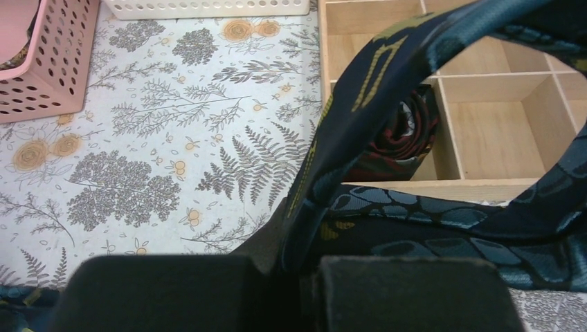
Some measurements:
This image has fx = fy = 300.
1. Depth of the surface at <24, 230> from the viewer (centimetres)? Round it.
about 31 cm
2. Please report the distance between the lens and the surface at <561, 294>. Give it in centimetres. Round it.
about 26 cm
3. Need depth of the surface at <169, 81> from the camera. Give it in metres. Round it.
about 0.37 m
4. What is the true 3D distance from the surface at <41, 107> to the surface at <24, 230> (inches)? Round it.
about 5 in
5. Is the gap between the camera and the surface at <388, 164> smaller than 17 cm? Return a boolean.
false
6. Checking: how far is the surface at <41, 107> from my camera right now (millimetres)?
about 337 mm
